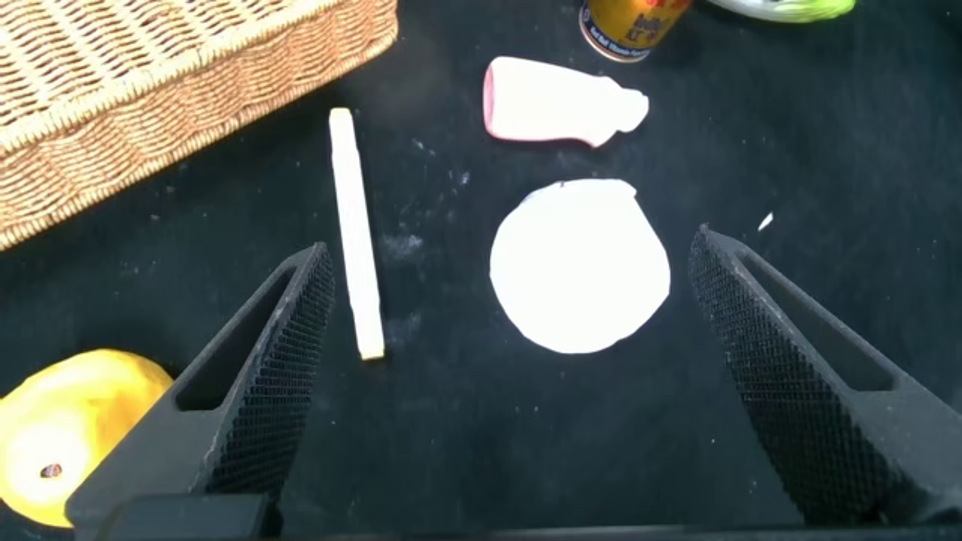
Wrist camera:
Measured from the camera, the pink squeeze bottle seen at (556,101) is 31.9 cm away.
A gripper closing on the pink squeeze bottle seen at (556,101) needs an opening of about 5.0 cm.
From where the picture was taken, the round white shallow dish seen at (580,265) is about 28.1 cm away.
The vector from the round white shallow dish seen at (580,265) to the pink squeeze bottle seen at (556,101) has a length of 11.5 cm.
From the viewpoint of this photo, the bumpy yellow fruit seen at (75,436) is 16.3 cm away.
